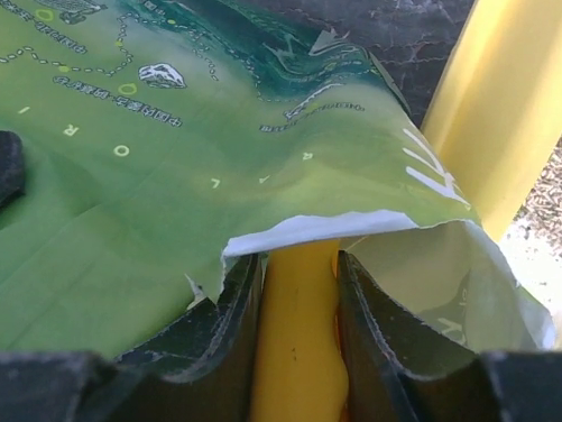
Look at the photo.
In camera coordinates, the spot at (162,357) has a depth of 3.0 in.
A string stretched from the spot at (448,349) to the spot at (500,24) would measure 6.5 in.
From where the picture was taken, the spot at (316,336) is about 4.3 in away.
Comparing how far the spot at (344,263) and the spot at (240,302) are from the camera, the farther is the spot at (344,263).
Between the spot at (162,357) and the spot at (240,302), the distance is 1.1 in.
